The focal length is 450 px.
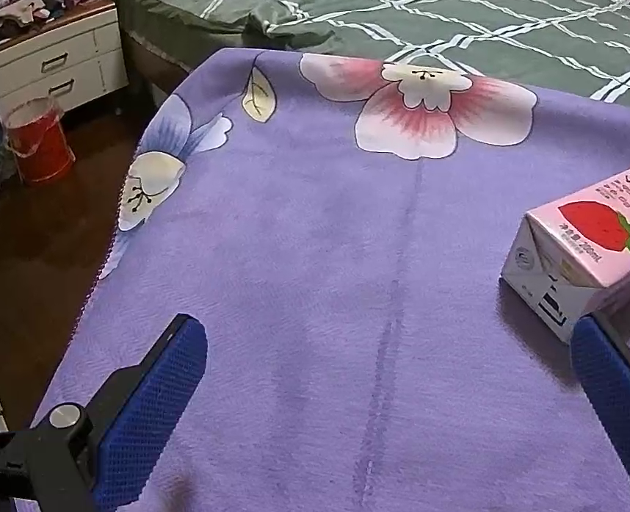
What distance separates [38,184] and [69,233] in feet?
1.159

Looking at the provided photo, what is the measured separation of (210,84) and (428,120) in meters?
0.163

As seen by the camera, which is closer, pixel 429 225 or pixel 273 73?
pixel 429 225

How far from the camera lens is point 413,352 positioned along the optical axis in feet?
0.572

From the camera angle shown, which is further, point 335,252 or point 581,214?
point 335,252

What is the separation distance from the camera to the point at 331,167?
25.8 centimetres

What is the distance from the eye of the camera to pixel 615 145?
26.0cm

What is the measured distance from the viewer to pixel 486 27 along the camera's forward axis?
97.4 cm

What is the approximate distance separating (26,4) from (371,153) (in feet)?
5.548

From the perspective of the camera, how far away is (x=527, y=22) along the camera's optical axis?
1033 millimetres

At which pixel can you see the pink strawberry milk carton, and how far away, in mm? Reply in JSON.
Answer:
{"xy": [608, 238], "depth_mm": 158}

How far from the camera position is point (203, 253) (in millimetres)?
210

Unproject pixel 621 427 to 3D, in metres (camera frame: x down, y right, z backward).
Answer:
(0.039, 0.061, -0.073)

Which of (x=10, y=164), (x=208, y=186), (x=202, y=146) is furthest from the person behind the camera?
(x=10, y=164)

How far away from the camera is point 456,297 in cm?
19.3

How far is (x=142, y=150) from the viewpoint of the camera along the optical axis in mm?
299

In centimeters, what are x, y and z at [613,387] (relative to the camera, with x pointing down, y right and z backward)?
(3.1, 6.2, -7.8)

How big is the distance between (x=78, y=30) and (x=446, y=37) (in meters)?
1.376
